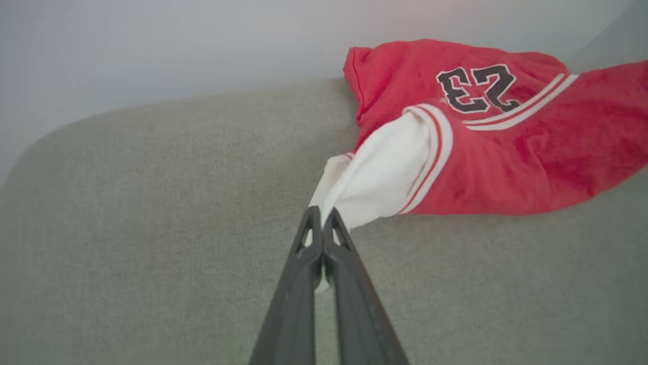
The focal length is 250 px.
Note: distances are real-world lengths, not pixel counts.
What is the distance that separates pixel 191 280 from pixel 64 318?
0.343 ft

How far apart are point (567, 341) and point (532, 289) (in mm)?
52

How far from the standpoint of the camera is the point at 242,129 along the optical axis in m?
0.270

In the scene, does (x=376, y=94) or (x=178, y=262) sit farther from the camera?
(x=376, y=94)

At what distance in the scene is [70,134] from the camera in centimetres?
25.6

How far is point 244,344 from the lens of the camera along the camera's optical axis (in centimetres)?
18.3

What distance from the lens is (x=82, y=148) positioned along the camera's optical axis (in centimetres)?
24.9

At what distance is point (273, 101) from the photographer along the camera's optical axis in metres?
0.290

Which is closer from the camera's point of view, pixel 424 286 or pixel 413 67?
pixel 424 286

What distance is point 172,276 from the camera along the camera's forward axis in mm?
200

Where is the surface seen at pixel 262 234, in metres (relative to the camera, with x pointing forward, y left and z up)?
(0.219, 0.053, -0.053)

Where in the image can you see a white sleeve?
[385,173]

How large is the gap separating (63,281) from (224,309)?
141 mm

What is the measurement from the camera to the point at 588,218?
25.7 centimetres

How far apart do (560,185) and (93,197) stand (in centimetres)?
46.6

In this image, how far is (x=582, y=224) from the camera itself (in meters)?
0.252

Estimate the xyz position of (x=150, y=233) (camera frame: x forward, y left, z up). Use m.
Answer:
(0.214, 0.151, -0.052)
